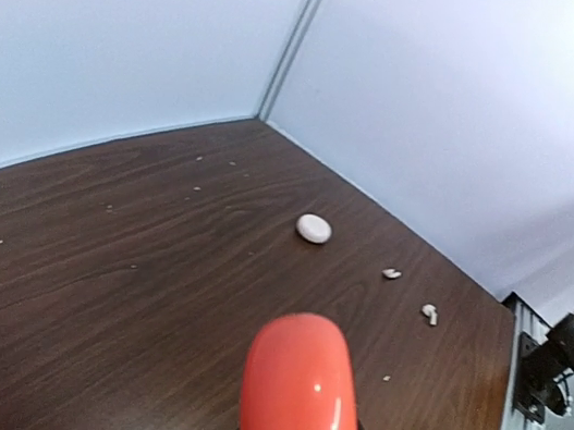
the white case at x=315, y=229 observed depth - 52.5 centimeters
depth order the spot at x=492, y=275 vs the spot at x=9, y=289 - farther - the spot at x=492, y=275
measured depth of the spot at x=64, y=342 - 26.6 centimeters
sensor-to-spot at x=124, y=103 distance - 53.9 centimeters
